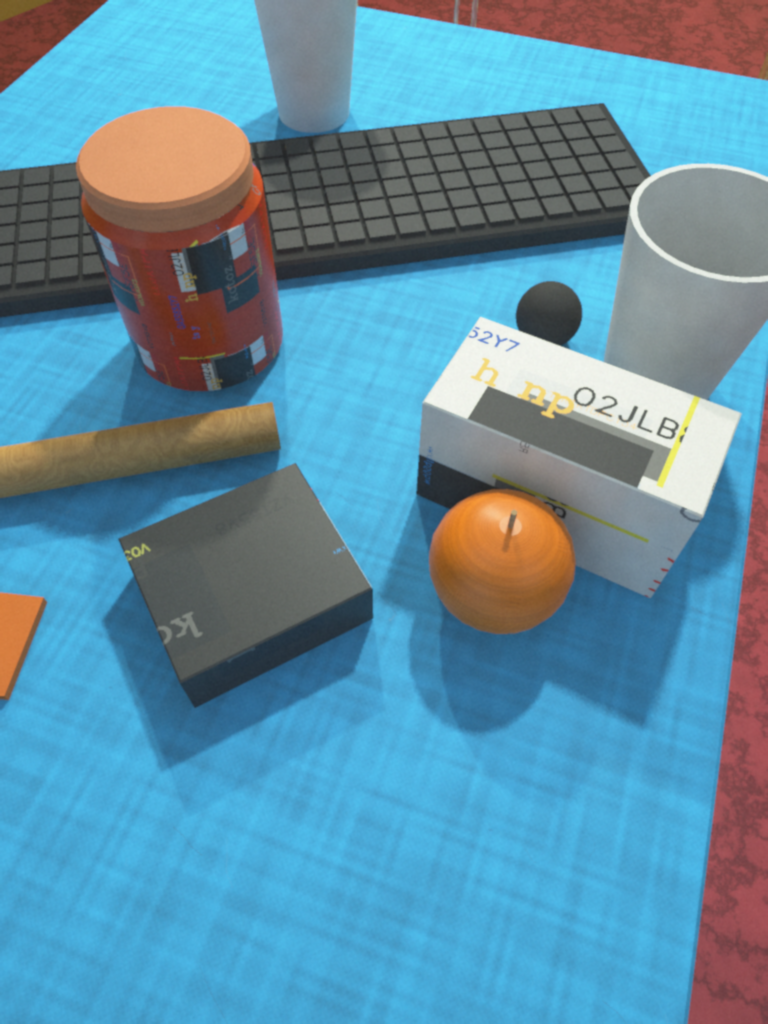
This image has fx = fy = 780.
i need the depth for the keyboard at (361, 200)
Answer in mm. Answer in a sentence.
In camera coordinates, the keyboard at (361, 200) has a depth of 494 mm.
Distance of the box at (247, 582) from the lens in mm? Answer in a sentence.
Along the camera's viewing axis, the box at (247, 582) is 328 mm out.
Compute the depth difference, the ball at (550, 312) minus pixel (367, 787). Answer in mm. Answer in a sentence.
The ball at (550, 312) sits deeper in the scene than pixel (367, 787), by 104 mm.
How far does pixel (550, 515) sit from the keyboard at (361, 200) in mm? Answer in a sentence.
Going straight from the keyboard at (361, 200) to pixel (550, 515) covers 276 mm.
